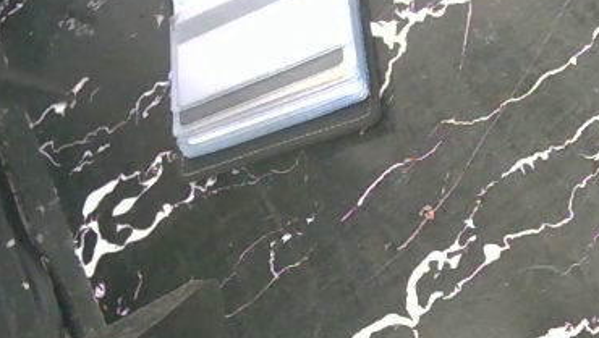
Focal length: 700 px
- How far off is pixel (94, 211) from pixel (533, 335)?
1: 230 millimeters
2: 501 millimeters
3: 106 millimeters
- 1
- How far does the camera sit from pixel (533, 335)?
1: 157 millimeters
2: 246 millimeters
- 2
- pixel (94, 211) or pixel (424, 222) nearer to camera
1: pixel (424, 222)
2: pixel (94, 211)
- 1
- How far from the camera would you say pixel (480, 177) is?
1: 273 millimeters
2: 596 millimeters
3: 2845 millimeters
4: 1302 millimeters
- 1
